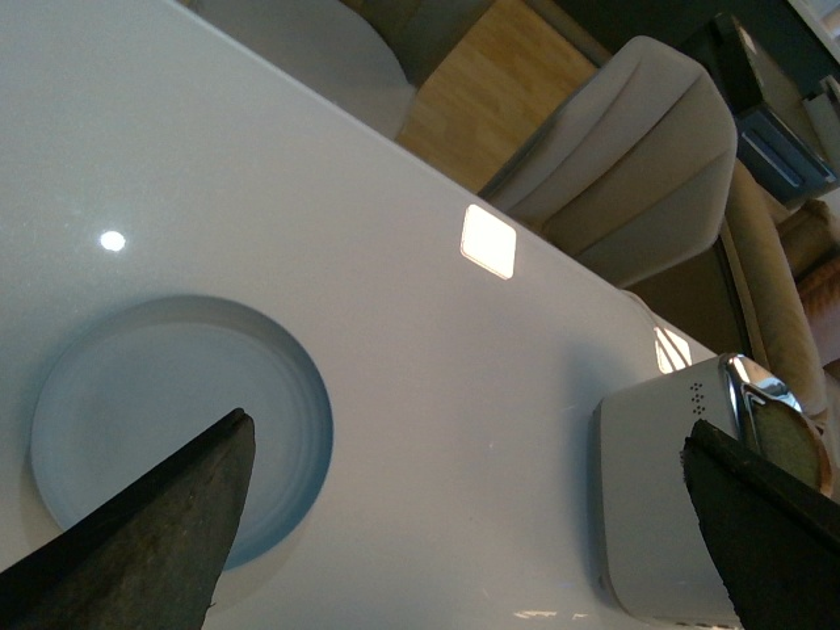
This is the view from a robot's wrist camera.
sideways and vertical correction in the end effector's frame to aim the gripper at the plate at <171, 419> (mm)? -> left: 183 millimetres and down: 173 millimetres
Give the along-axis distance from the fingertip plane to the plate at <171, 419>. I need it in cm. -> ~20.6 centimetres
